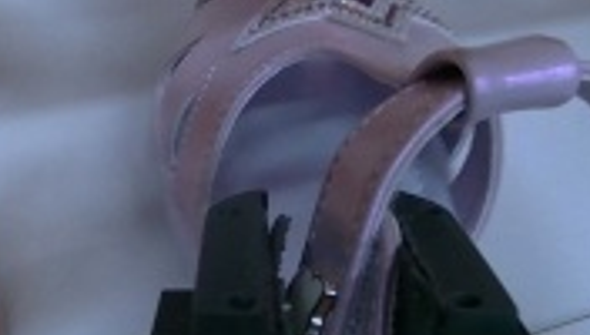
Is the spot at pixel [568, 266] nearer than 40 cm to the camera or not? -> Yes
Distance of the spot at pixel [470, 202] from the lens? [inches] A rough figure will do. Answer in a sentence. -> The distance from the camera to the spot at pixel [470, 202] is 6 in.
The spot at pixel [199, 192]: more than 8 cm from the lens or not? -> Yes
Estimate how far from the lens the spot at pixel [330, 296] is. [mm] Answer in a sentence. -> In this image, the depth of the spot at pixel [330, 296] is roughly 85 mm.
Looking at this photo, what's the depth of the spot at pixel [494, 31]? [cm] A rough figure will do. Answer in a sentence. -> Relative to the camera, the spot at pixel [494, 31] sits at a depth of 23 cm.
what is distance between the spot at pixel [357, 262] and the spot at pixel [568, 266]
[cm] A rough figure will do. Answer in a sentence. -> A straight line from the spot at pixel [357, 262] to the spot at pixel [568, 266] would be 11 cm long.
